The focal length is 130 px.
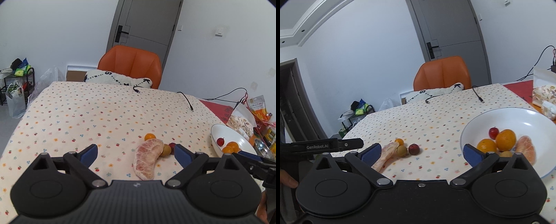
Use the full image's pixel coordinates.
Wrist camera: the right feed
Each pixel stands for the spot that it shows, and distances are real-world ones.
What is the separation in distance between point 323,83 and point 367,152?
8.579ft

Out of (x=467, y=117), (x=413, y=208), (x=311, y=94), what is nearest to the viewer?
(x=413, y=208)

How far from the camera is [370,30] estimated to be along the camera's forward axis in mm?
1491

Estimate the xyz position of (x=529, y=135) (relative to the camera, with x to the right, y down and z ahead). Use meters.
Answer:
(0.220, 0.045, 0.192)

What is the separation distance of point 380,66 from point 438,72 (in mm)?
1097

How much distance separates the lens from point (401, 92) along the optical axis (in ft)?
6.13

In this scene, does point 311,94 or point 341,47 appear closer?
point 341,47

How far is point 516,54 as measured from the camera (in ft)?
2.74

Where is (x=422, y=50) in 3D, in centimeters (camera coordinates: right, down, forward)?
(1.2, -85.5, 158.4)

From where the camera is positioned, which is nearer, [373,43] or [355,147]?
[355,147]

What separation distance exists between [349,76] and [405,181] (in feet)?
7.21

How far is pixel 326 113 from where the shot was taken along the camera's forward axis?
214.6 centimetres

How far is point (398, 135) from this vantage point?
38.2cm

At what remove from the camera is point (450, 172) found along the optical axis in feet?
0.68

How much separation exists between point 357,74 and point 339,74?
15.17 inches

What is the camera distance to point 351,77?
1.81 meters

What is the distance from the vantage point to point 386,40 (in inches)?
61.36
